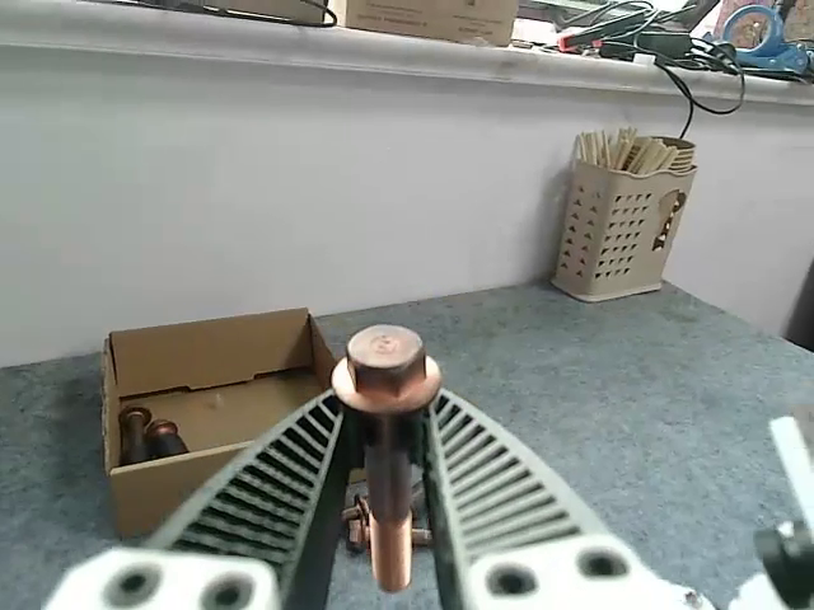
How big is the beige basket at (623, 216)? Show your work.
Real size: about 15.3 cm
Edges: (610, 297), (633, 175)
Apparent size = sqrt((633 - 610)^2 + (297 - 175)^2) = 124 px
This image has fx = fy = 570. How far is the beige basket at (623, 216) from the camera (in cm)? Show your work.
Depth = focal length * real size / apparent size = 570 * 15.3 / 124 = 70.3 cm
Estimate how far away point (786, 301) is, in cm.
107.8
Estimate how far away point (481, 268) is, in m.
0.68
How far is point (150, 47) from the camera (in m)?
0.39
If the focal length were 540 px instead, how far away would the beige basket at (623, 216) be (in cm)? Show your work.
Depth = focal length * real size / apparent size = 540 * 15.3 / 124 = 66.6 cm
